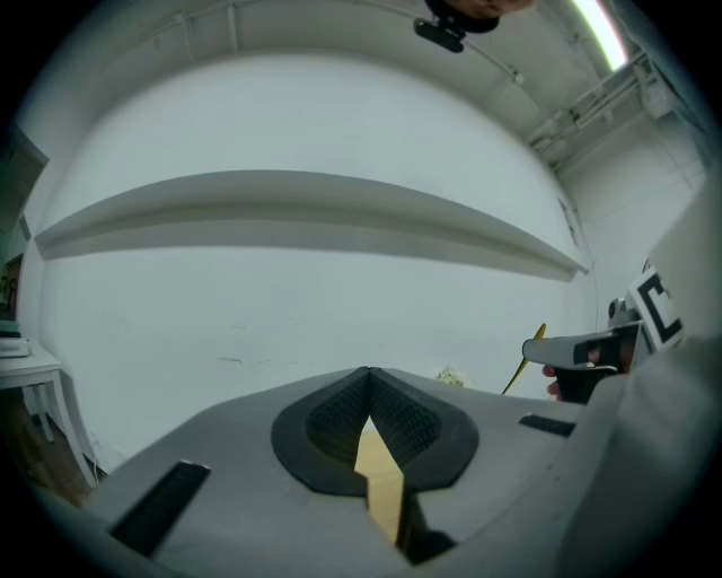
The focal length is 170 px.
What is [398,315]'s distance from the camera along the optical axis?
0.55 meters

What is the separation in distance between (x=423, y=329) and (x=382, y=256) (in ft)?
0.94

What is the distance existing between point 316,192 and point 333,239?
0.15 m

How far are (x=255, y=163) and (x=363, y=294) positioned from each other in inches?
18.75

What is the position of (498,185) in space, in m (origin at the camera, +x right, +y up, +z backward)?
(0.556, 0.416, -0.523)

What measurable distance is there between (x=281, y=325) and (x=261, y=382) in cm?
17.8

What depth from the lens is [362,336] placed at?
1.658 ft

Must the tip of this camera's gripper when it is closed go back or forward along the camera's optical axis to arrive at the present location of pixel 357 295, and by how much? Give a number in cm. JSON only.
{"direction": "forward", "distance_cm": 41.4}

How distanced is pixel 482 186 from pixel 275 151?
0.69 meters

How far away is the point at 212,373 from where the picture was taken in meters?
0.38

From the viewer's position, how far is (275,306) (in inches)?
18.09

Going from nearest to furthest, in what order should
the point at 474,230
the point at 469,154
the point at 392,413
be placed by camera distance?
the point at 392,413
the point at 469,154
the point at 474,230

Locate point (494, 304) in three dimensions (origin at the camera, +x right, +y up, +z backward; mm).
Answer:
(621, -79, -677)

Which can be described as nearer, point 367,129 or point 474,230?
point 367,129

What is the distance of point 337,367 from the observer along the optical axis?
1.543ft

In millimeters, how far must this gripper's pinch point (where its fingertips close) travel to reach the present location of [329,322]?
397

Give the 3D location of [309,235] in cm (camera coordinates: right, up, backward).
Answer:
(-16.6, 16.6, -51.6)

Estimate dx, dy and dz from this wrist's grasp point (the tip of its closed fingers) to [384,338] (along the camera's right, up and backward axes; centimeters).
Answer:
(6.2, -10.6, -41.1)

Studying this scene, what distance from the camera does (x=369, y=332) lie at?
0.51 metres

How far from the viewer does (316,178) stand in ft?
1.30

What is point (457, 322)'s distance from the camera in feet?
1.98

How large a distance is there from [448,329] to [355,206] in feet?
1.80

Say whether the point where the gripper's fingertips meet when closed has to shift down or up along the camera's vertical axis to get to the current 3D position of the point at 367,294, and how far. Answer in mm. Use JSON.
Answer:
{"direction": "up", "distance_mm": 32}

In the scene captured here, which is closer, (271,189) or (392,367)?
(271,189)

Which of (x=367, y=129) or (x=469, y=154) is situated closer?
(x=367, y=129)

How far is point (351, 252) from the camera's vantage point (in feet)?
1.78

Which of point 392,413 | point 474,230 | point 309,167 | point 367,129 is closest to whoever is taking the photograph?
point 392,413
